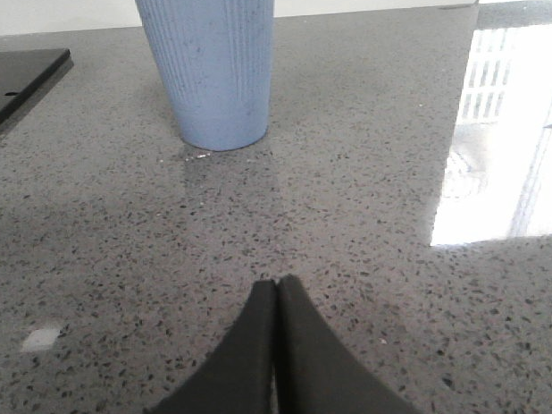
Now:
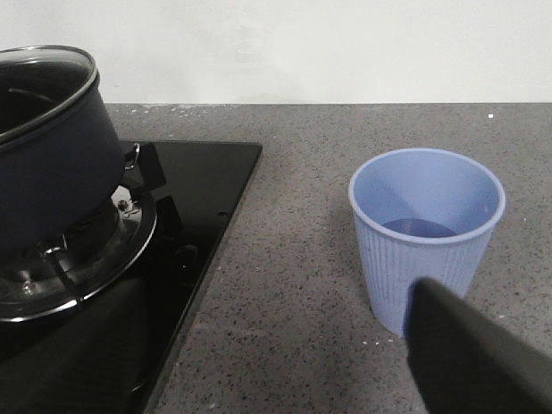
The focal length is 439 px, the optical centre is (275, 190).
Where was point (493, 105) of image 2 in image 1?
[308, 16]
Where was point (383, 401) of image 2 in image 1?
[189, 193]
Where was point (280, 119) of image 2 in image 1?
[96, 37]
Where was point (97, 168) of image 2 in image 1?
out of view
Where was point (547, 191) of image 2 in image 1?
[353, 55]
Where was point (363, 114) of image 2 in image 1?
hidden
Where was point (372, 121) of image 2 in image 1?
hidden
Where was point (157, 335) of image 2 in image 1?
out of view
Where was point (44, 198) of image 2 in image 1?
out of view
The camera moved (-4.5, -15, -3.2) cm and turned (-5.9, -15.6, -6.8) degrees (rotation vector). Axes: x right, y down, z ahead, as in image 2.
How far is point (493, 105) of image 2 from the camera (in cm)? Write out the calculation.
Match in image 1: (308, 16)
Lens distortion: small
With the camera's turn undone = (308, 16) rotated by (5.9, 15.6, 6.8) degrees = (465, -40)
Shift in y = -40 - 105 = -145 px
Pixels from centre = -40 - 190 = -230 px
Depth = (focal length × move down - pixels from centre × move ahead) / shift = (439 × (-15) - (-230) × (-3.2)) / (-145) = (-6585 - 736) / (-145) = -7321 / (-145) = 50.5 cm
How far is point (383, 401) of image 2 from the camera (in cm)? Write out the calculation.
Match in image 1: (189, 193)
Lens distortion: small
With the camera's turn undone = (189, 193) rotated by (5.9, 15.6, 6.8) degrees = (312, 145)
Shift in y = 145 - 401 = -256 px
Pixels from centre = 145 - 190 = -45 px
Depth = (focal length × move down - pixels from centre × move ahead) / shift = (439 × (-15) - (-45) × (-3.2)) / (-256) = (-6585 - 144) / (-256) = -6729 / (-256) = 26.3 cm
